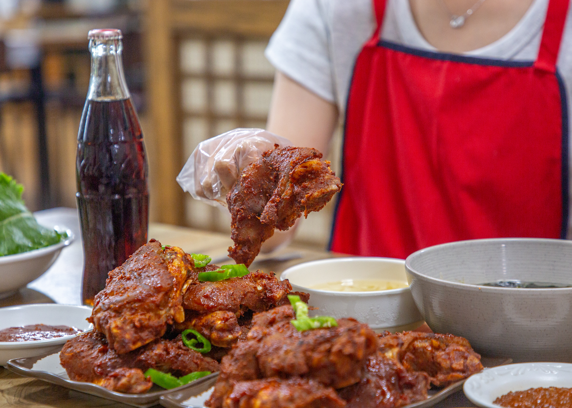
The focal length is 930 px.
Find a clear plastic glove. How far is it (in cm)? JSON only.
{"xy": [223, 162], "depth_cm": 81.8}
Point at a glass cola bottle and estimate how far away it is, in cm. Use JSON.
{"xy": [109, 167], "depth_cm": 81.4}
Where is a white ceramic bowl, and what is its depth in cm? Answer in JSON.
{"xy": [358, 303], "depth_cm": 72.6}
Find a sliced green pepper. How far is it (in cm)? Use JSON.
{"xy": [171, 379], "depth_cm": 64.0}
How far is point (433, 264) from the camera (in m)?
0.775
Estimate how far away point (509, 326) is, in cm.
66.8
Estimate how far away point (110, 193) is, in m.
0.816
